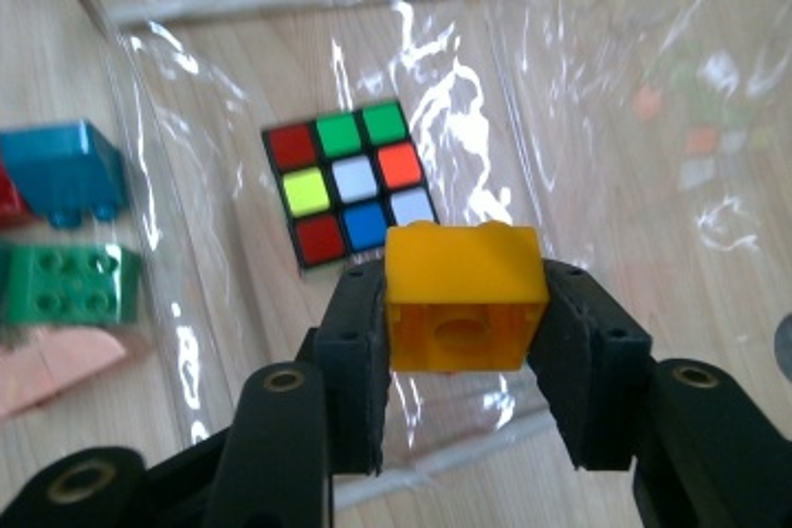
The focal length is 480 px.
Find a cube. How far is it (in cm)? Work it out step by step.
Position in the image: (348, 181)
Edges: (281, 200), (419, 160)
Span in pixels = sqrt((419 - 281)^2 + (200 - 160)^2) = 144 px
Actual span: about 5.4 cm
Depth = focal length * actual span / span in pixels = 480 * 5.4 / 144 = 18.0 cm
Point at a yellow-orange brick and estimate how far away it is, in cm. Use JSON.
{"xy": [463, 298], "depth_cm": 9.1}
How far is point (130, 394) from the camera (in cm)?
20.6
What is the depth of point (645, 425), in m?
0.072
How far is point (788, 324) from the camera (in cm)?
29.1
